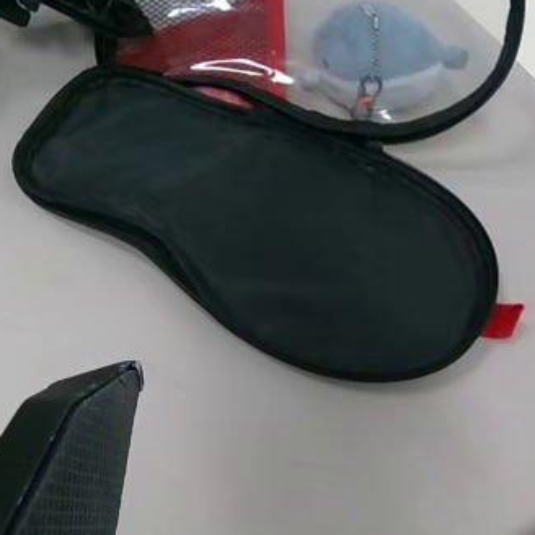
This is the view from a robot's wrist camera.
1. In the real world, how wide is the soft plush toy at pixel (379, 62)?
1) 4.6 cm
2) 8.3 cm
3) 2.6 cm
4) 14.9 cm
2
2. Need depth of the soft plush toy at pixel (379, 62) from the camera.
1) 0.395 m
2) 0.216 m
1
